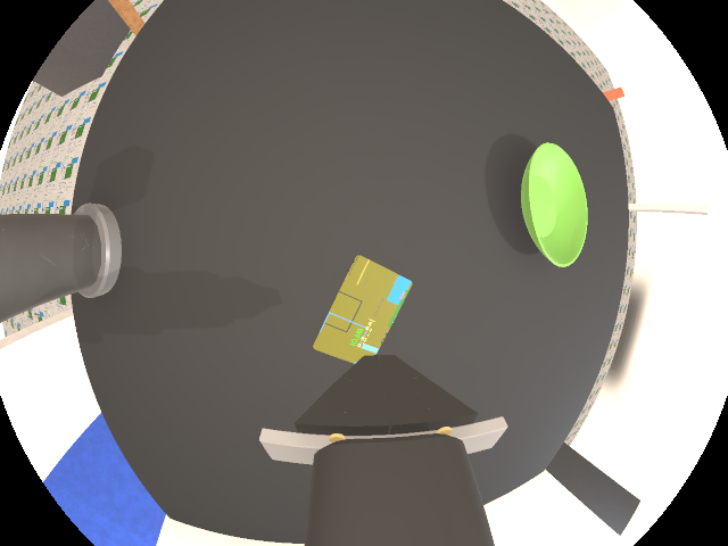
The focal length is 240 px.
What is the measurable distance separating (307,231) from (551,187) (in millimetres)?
291

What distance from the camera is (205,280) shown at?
16.2 centimetres

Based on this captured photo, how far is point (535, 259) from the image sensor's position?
232mm

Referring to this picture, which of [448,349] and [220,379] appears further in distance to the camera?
[448,349]

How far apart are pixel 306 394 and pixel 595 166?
22.22 inches

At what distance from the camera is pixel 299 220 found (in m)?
0.173

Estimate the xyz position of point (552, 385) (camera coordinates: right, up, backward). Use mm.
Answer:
(324, -193, -289)

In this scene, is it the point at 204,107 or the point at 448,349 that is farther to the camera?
the point at 448,349

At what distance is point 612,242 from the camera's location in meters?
0.293

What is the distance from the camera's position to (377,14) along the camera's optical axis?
151 mm

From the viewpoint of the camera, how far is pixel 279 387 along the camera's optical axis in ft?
0.613

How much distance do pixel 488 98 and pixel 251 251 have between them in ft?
0.951

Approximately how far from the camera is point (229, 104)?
0.470ft

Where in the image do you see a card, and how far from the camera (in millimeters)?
(362, 311), 192 millimeters

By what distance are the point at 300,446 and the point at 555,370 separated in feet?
1.370

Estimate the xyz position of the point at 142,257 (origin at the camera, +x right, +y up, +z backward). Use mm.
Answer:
(-193, 13, -144)

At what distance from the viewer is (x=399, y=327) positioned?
20.3 centimetres

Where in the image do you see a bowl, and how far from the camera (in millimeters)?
(554, 205), 226 millimeters
